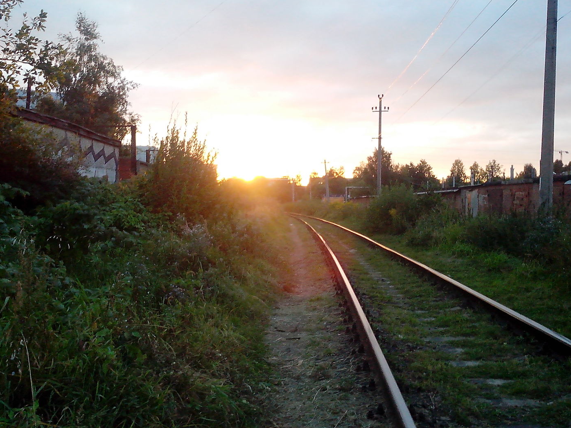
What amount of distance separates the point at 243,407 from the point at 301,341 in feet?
6.94

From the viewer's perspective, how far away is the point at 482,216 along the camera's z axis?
14764 millimetres

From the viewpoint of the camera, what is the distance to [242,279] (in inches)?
355

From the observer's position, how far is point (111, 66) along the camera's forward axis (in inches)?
1412

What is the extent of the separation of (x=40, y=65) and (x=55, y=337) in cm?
655

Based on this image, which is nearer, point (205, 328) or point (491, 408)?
point (491, 408)

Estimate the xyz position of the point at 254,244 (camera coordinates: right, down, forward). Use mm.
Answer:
(-840, 837, 13023)

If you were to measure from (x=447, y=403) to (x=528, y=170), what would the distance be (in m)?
82.5

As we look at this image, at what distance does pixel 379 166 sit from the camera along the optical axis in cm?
3853

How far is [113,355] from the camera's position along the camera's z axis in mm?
3611

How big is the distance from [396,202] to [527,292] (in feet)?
52.8

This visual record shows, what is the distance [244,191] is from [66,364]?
1594 centimetres

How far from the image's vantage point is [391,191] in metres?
24.9

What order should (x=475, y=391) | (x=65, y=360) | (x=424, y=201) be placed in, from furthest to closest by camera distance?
(x=424, y=201), (x=475, y=391), (x=65, y=360)

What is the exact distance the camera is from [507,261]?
36.1 feet

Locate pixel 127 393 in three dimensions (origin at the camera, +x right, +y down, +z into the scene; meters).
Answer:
(-1.17, 1.32, 3.53)

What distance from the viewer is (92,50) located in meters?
35.3

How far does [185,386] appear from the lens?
4.10 metres

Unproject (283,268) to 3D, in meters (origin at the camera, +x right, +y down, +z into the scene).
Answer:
(-0.05, 1.42, 12.51)

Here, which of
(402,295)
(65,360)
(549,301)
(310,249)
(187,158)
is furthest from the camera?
(310,249)

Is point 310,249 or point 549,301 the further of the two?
point 310,249

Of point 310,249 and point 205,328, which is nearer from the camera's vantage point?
point 205,328

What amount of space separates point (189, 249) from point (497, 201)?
611 inches
